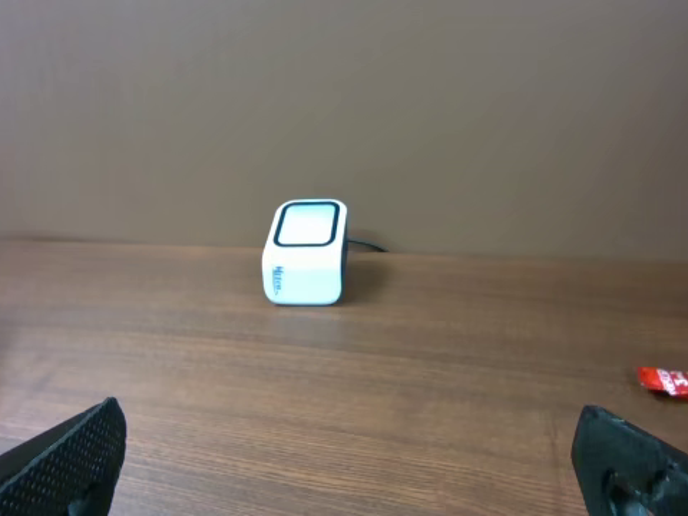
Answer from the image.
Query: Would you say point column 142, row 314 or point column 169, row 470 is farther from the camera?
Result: point column 142, row 314
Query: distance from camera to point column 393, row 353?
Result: 43.5 centimeters
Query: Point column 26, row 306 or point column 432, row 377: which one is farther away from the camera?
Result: point column 26, row 306
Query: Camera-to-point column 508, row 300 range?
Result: 51.0 centimeters
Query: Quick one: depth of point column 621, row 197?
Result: 55.1 centimeters
